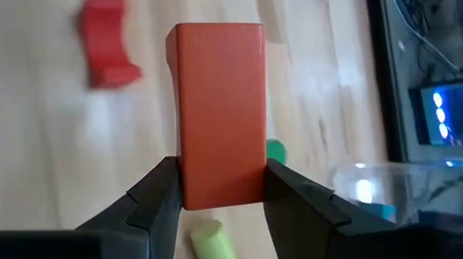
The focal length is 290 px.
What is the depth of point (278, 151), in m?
0.281
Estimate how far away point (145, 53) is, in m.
0.244
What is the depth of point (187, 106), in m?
0.091
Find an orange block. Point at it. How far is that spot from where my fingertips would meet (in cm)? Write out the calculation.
Where the fingertips would meet: at (221, 169), depth: about 10.9 cm
Orange block: at (216, 51), depth: about 9.1 cm
Ahead = object depth - fingertip depth = 9.1 - 10.9 = -1.8 cm
Right of the fingertips: about -0.3 cm
Down from the fingertips: about -4.0 cm
Total distance = sqrt(ahead^2 + right^2 + down^2) = sqrt((-1.8)^2 + (-0.3)^2 + (-4.0)^2) = 4.4 cm
